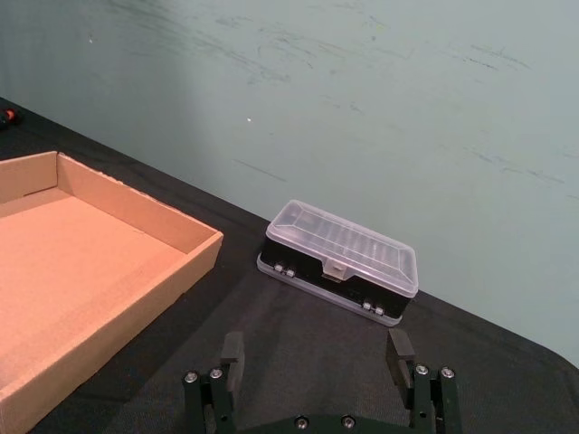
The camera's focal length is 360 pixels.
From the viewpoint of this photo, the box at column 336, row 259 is 13 in away.
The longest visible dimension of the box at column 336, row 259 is 6 in.
